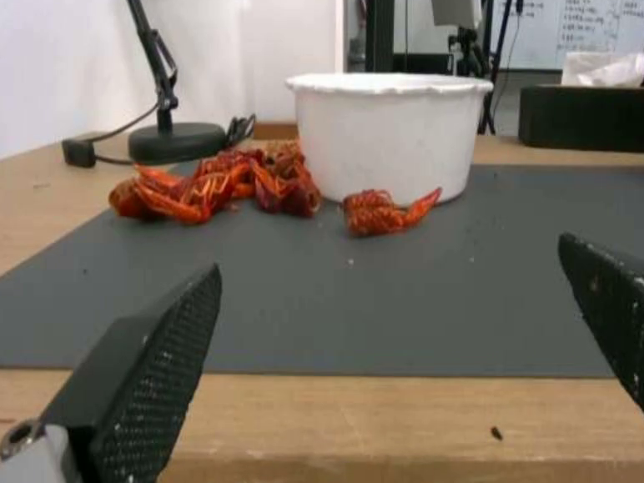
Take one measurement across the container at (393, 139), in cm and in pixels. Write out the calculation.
Physical size ≈ 17.8 cm
Endpoints: (299, 136), (473, 142)
Size in pixels = √((473 - 299)² + (142 - 136)²) = 174 px
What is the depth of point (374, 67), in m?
0.894
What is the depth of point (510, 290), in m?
0.272
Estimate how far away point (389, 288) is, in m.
0.273
